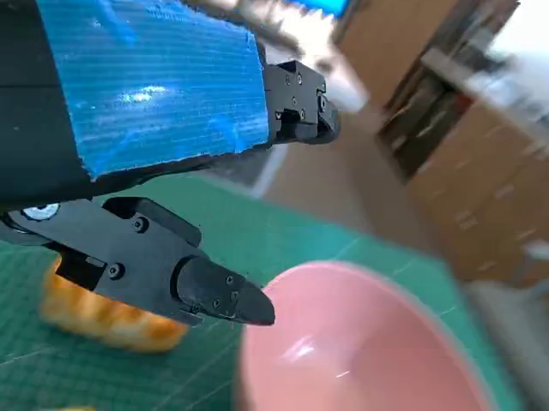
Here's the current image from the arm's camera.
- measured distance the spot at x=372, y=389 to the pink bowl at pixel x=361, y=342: 40 millimetres
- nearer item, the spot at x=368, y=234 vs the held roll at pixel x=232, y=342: can't see any held roll
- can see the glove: no
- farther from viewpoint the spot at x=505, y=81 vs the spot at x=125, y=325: the spot at x=505, y=81
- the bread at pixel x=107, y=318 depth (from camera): 239 millimetres
